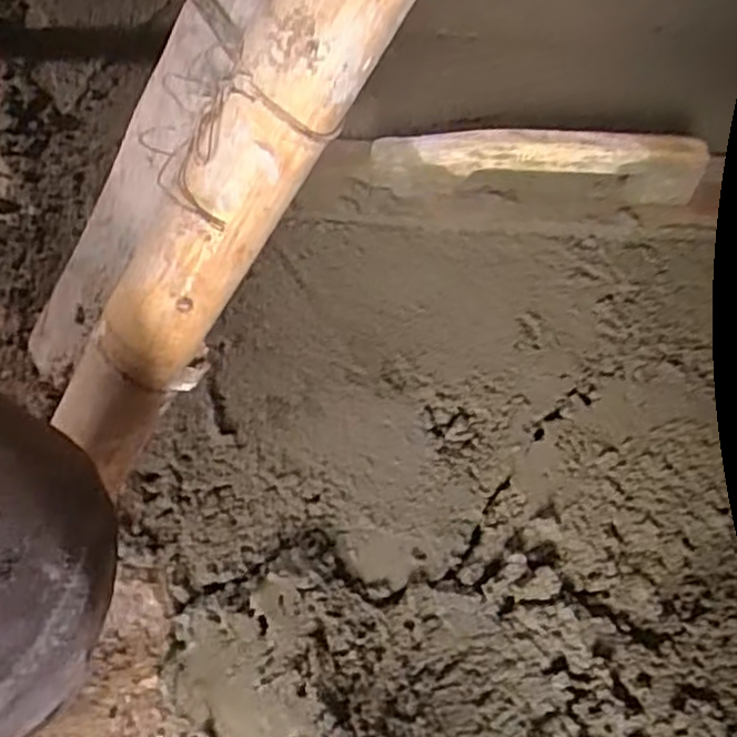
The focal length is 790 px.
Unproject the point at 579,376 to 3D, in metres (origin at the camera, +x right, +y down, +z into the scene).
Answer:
(0.173, 0.007, 0.648)

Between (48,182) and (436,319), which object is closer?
(436,319)

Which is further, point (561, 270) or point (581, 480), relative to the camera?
point (561, 270)

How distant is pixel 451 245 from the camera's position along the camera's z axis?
704mm

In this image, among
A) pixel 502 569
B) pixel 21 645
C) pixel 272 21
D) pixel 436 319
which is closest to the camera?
pixel 21 645

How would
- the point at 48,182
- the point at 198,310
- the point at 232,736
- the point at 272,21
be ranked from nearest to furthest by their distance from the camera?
the point at 272,21 → the point at 198,310 → the point at 232,736 → the point at 48,182

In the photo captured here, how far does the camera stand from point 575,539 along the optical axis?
1.899 ft

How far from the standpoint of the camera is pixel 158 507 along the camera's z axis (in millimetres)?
588

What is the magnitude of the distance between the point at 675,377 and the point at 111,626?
469mm

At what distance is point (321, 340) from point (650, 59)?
0.388 metres

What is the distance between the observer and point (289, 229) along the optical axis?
2.336ft

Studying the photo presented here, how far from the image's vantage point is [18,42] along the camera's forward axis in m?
0.845

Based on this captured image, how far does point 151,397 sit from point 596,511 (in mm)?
367

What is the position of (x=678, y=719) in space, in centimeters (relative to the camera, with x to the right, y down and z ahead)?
(20.1, 22.8, 51.3)

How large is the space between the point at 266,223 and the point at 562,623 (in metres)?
0.371

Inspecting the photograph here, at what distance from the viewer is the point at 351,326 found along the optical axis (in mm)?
669

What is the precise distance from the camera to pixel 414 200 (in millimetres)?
719

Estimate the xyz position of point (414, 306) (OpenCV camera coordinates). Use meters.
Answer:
(0.039, -0.052, 0.673)

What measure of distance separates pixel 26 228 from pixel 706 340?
60.2 centimetres

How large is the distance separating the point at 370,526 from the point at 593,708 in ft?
0.636

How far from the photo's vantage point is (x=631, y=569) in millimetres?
570

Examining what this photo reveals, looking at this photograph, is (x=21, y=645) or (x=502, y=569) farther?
(x=502, y=569)

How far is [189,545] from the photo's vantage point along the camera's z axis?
57.6cm
